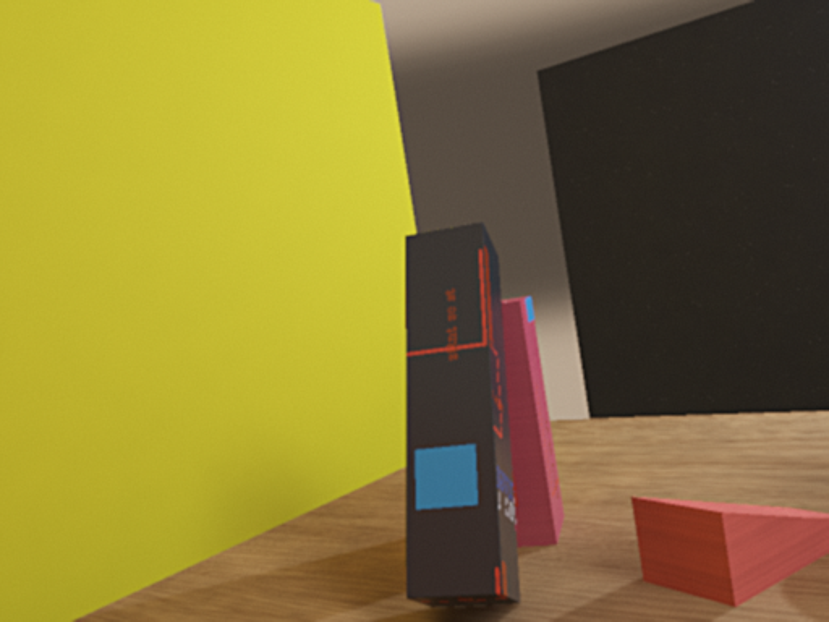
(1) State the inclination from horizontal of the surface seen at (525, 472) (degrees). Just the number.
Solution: 90
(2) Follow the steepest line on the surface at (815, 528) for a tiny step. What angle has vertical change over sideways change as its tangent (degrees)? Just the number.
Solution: 90
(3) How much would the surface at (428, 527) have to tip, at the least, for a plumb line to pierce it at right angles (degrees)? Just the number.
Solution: 61
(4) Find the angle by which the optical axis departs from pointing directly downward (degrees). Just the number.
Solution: 88
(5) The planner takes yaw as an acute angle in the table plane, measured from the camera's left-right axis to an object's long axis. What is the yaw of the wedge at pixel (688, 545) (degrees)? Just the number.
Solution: 34
